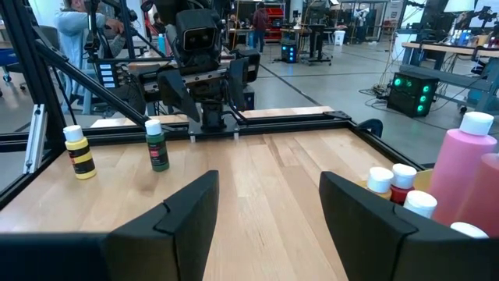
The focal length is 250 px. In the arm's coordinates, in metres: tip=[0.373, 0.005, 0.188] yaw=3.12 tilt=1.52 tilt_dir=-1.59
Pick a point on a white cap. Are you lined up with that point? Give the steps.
White cap: at (477, 121)
Going straight down, the gripper lands: below the picture
Offset right in the picture ~ 0.266 m
Offset up in the picture ~ 0.196 m
Picture right, in the arm's axes = (cos(yaw), sin(yaw)) = (cos(3.12), sin(3.12)) = (-1.000, 0.022)
Picture up, in the arm's axes = (-sin(yaw), cos(yaw)) = (-0.022, -1.000)
Move = offset right * picture right + offset up * picture up = 0.266 * (-1.000, 0.022) + 0.196 * (-0.022, -1.000) = (-0.270, -0.190) m
New position = tip + move = (0.373, 0.005) + (-0.270, -0.190) = (0.103, -0.185) m
Length of the move = sqrt((-0.270)**2 + (-0.190)**2) = 0.330 m
Lined up (within 0.02 m)? 0.330 >= 0.02, so no
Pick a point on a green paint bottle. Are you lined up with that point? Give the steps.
Green paint bottle: at (154, 136)
Going straight down, the gripper lands: below the picture
Offset right in the picture ~ -0.189 m
Offset up in the picture ~ 0.342 m
Picture right, in the arm's axes = (cos(yaw), sin(yaw)) = (cos(3.12), sin(3.12)) = (-1.000, 0.022)
Picture up, in the arm's axes = (-sin(yaw), cos(yaw)) = (-0.022, -1.000)
Move = offset right * picture right + offset up * picture up = -0.189 * (-1.000, 0.022) + 0.342 * (-0.022, -1.000) = (0.181, -0.346) m
New position = tip + move = (0.373, 0.005) + (0.181, -0.346) = (0.554, -0.341) m
Length of the move = sqrt(0.181**2 + (-0.346)**2) = 0.390 m
Lined up (within 0.02 m)? 0.390 >= 0.02, so no
